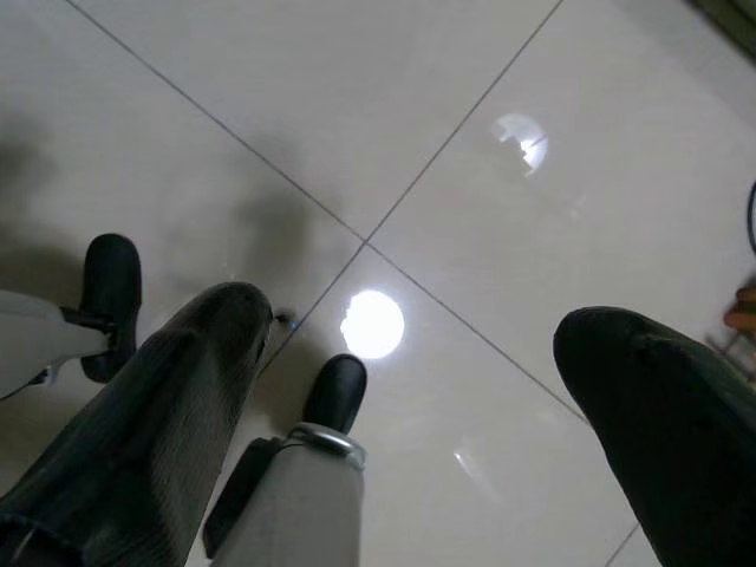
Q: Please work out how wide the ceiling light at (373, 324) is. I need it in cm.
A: 8.7
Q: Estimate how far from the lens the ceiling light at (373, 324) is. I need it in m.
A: 0.662
